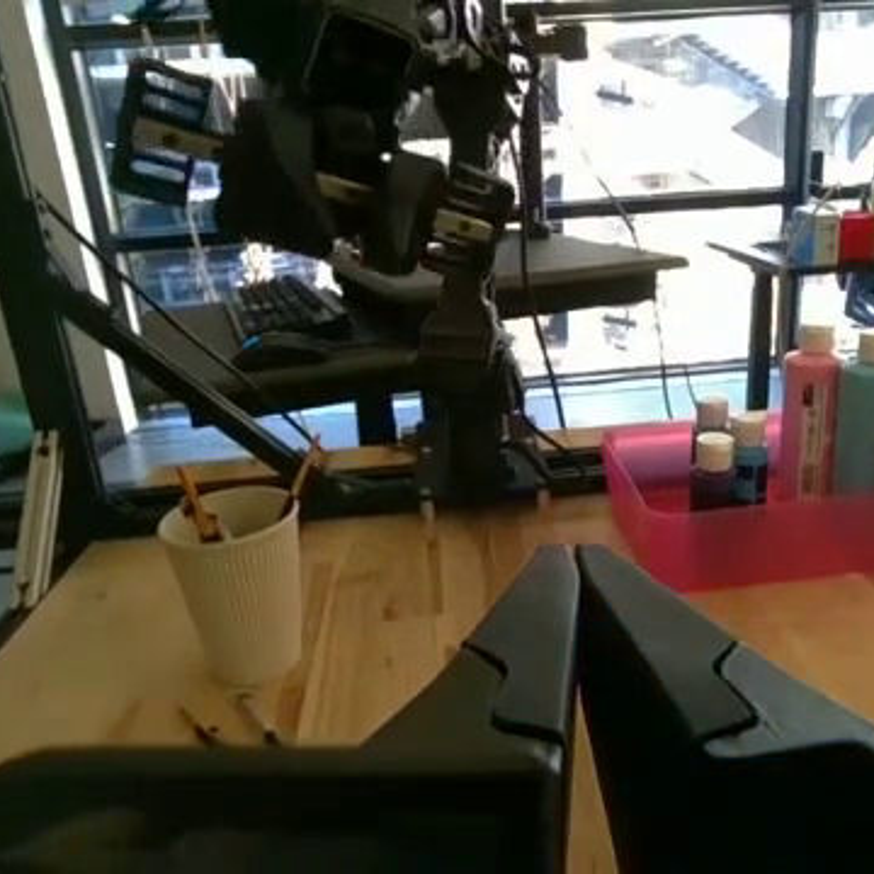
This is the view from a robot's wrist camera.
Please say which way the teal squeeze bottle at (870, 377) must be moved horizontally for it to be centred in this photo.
left
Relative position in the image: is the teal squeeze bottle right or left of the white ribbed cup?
right
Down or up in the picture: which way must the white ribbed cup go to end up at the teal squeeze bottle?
up
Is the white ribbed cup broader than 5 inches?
no
